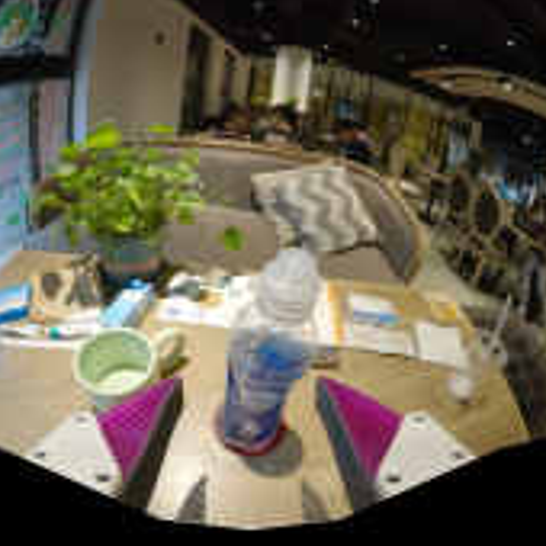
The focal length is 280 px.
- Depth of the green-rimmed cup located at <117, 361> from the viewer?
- 31.8 cm
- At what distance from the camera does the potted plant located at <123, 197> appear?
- 37.4 cm
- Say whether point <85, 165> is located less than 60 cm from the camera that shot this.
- No
